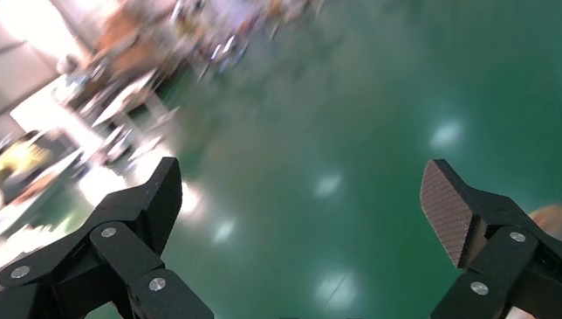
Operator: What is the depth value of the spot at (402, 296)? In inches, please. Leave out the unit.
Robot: 65.9
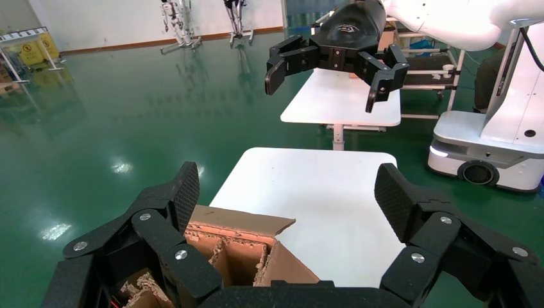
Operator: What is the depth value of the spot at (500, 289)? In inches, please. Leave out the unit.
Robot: 3.5
